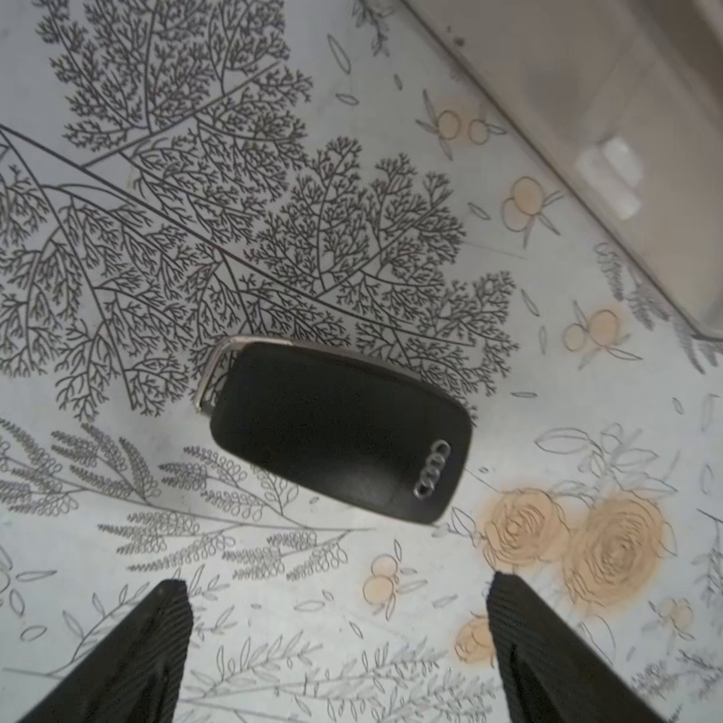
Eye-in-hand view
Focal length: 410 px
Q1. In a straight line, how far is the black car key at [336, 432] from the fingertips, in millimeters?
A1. About 35mm

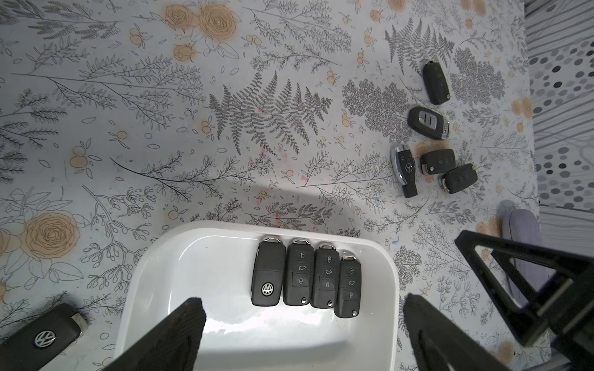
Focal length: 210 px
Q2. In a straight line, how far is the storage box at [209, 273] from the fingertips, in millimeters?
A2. About 165mm

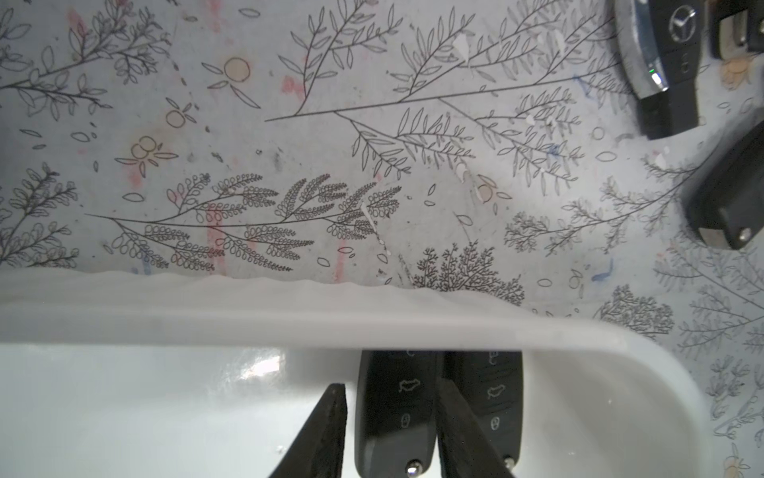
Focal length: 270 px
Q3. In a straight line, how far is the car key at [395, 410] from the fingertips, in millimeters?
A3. About 10mm

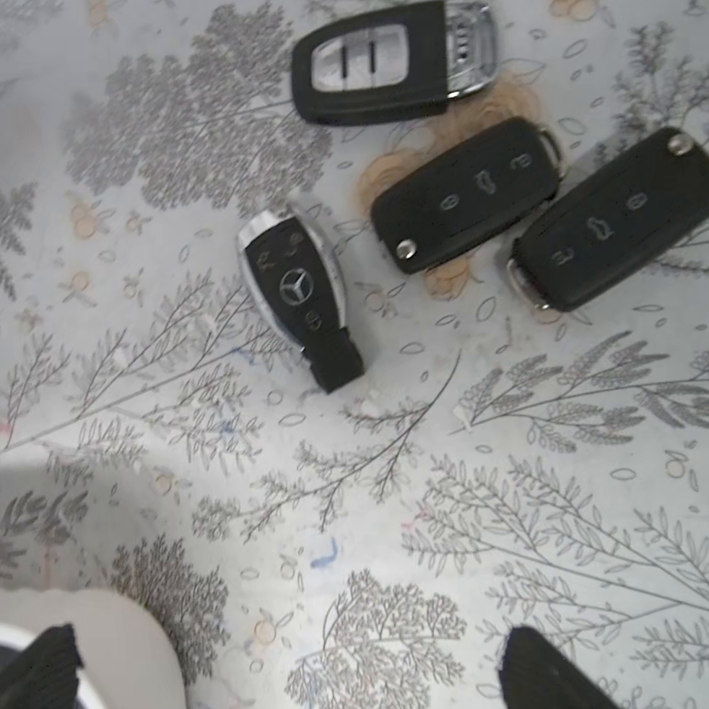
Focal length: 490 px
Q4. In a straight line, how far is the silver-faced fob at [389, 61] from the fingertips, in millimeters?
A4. About 192mm

